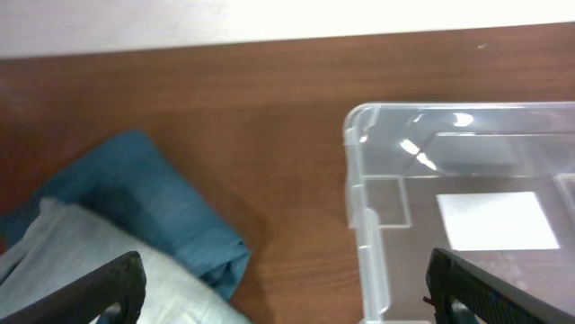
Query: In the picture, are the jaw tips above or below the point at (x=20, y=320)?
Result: In the picture, the jaw tips are above the point at (x=20, y=320).
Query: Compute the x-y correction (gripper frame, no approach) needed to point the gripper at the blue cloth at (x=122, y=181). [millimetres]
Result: To line the gripper up with the blue cloth at (x=122, y=181) in its own frame, it should move 197 millimetres to the left and 99 millimetres down.
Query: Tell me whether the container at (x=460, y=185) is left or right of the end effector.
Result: Should be right.
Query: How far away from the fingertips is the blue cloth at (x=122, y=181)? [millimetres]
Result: The fingertips are 317 millimetres from the blue cloth at (x=122, y=181).
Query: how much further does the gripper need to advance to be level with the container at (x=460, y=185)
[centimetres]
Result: About 26.0 centimetres.
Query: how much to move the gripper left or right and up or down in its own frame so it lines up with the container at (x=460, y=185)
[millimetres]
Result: Aligning the claw with the container at (x=460, y=185) in the end effector's frame takes 227 millimetres to the right and 123 millimetres down.
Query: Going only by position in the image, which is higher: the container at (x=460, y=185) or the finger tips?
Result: In the image, the container at (x=460, y=185) appears higher than the finger tips.
